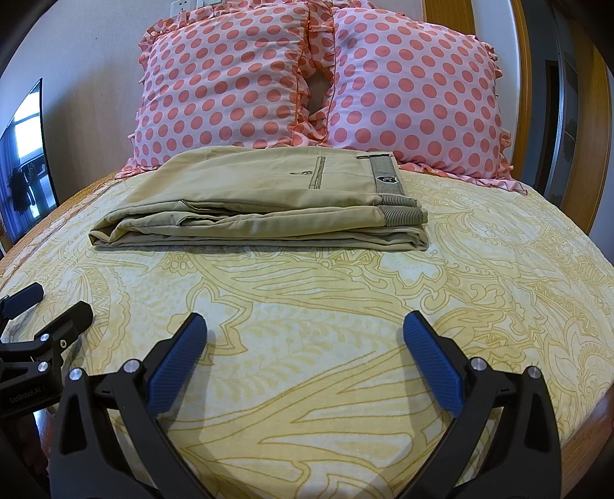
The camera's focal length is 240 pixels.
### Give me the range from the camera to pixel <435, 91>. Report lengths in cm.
I'd say 30.3 cm.

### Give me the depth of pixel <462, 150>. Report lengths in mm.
Roughly 333 mm.

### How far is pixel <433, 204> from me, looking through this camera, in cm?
I'd estimate 24.0 cm.

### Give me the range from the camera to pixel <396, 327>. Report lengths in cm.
It's roughly 11.1 cm from the lens.

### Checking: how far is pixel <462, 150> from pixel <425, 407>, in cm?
Just about 43.1 cm.

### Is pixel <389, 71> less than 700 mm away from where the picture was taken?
Yes.

